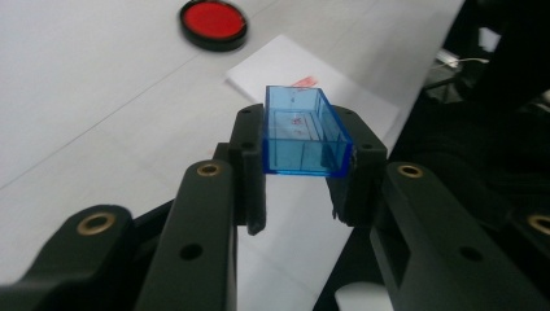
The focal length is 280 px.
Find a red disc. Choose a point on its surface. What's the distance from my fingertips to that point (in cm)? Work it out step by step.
Where the fingertips would meet: pixel (287, 143), depth ≈ 10.8 cm
Red disc: pixel (213, 18), depth ≈ 27.9 cm
Forward = object depth − fingertip depth = 27.9 − 10.8 = 17.1 cm
Right of the fingertips ≈ -6.6 cm
Down from the fingertips ≈ -13.2 cm
Total distance = √(forward² + right² + down²) = √(17.1² + (-6.6)² + (-13.2)²) = 22.6 cm
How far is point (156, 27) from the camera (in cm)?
27.2
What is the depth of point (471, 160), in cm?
25.8
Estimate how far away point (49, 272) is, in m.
0.047
